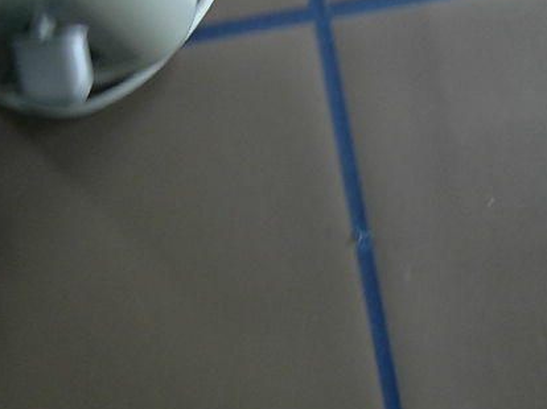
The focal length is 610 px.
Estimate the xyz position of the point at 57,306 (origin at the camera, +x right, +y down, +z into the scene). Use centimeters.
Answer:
(-12.5, 6.0, 35.7)

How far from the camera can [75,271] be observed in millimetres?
357

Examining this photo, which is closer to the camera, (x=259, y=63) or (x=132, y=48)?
(x=132, y=48)

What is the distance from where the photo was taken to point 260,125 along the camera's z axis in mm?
356

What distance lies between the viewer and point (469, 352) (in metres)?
0.355

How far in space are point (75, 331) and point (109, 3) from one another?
0.199 meters

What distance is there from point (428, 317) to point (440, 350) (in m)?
0.021

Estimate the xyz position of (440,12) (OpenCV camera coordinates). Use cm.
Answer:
(9.6, -11.0, 35.4)

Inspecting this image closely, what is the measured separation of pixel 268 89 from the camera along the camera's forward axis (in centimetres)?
35.6

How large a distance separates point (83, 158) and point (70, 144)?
1.1 centimetres

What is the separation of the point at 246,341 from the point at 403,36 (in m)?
0.198

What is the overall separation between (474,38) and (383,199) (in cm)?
10.6

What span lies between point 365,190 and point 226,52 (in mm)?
113

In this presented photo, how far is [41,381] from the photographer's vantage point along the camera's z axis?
35.8 cm

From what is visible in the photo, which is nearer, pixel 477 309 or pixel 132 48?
pixel 132 48

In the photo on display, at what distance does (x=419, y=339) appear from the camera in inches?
13.98

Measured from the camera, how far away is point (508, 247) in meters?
0.354

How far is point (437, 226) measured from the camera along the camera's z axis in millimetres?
355

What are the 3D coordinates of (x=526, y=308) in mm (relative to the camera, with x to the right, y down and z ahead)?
(147, 60, 354)

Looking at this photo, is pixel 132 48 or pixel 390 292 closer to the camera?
pixel 132 48

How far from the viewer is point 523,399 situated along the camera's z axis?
1.162 feet
